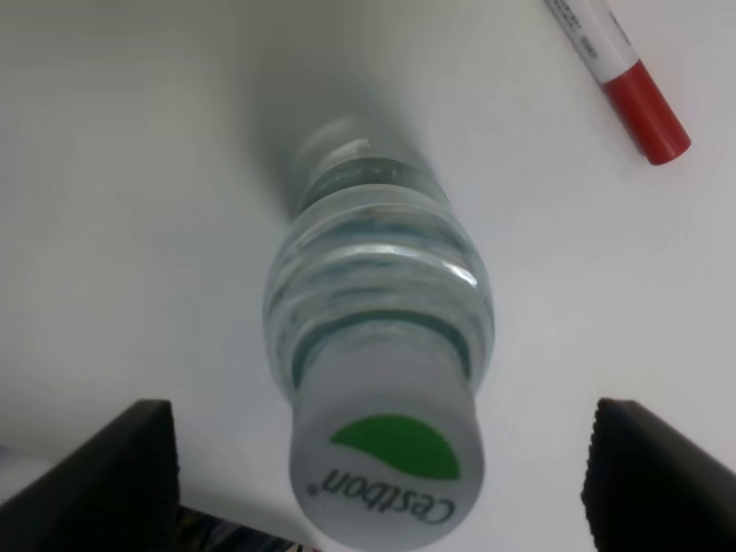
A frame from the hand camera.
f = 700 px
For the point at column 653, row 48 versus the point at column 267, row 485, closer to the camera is the point at column 653, row 48.
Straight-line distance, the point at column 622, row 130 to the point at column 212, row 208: 16.2cm.
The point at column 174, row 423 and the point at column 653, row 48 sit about 23.3cm from each other.
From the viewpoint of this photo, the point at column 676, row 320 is 29.6cm away.
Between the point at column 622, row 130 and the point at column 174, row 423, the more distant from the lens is the point at column 622, row 130.
